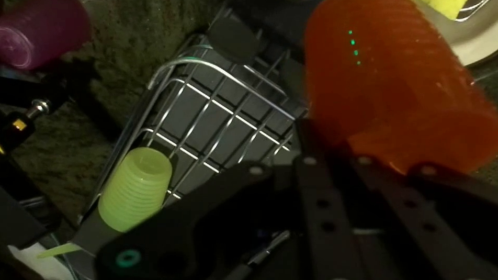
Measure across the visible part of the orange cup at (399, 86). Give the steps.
Physical span: about 6.0 cm
Edge pixels: (326, 142), (450, 48)
Span in pixels = sqrt((450 - 326)^2 + (142 - 48)^2) = 156 px
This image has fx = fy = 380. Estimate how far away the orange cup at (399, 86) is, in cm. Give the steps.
Distance = focal length * physical span / span in pixels = 380 * 6.0 / 156 = 14.6 cm
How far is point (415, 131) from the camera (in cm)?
12.8
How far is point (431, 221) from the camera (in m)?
0.091
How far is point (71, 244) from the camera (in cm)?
44.9
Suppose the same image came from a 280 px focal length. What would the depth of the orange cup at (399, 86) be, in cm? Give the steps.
Distance = focal length * physical span / span in pixels = 280 * 6.0 / 156 = 10.8 cm
